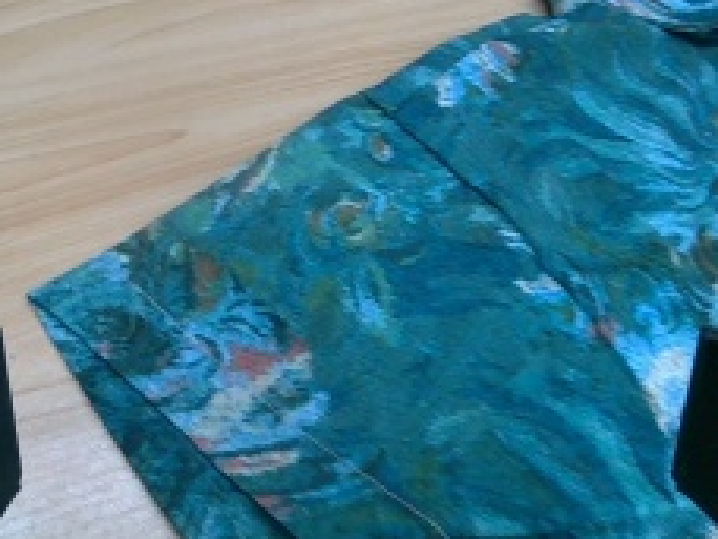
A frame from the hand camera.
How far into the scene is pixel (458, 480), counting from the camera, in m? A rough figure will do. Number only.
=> 0.14
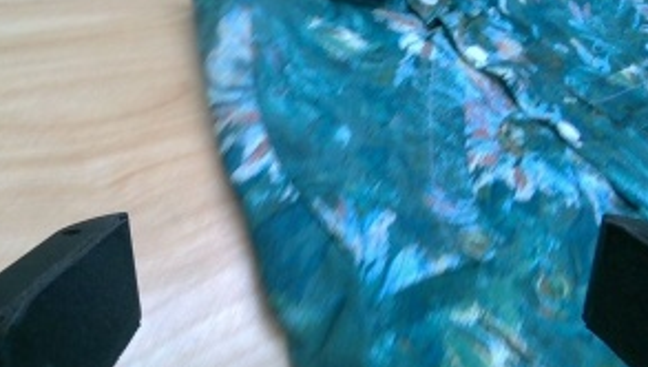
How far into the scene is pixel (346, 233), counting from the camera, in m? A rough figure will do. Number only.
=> 0.16
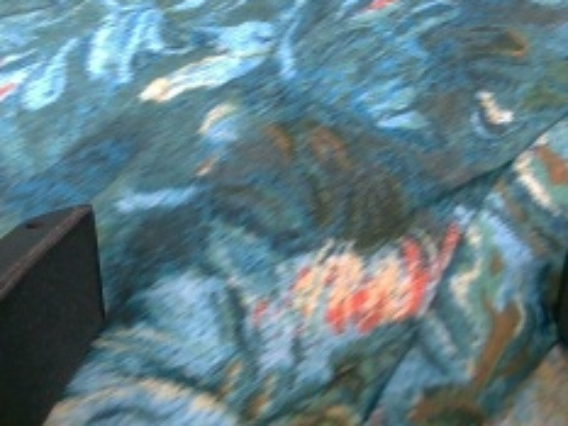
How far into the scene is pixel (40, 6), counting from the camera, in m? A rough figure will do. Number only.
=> 0.13
